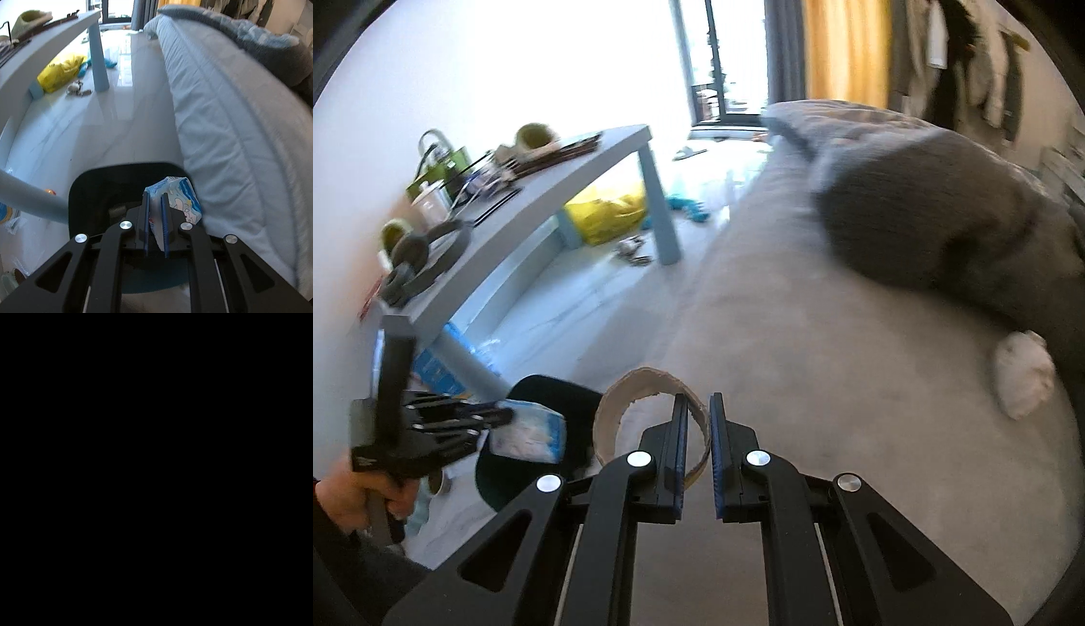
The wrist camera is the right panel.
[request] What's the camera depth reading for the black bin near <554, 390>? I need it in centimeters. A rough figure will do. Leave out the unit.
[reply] 38
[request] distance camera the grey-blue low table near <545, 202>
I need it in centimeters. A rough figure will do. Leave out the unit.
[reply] 43
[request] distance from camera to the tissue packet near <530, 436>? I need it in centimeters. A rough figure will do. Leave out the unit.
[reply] 24
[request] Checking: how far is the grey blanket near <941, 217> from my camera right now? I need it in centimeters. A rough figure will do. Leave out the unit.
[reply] 14
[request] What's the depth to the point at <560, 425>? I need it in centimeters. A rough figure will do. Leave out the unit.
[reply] 26
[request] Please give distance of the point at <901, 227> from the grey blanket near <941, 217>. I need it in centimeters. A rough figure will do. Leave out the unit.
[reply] 3
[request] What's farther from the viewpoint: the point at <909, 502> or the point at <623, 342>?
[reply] point at <623, 342>
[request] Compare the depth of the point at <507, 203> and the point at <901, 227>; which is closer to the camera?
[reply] point at <901, 227>
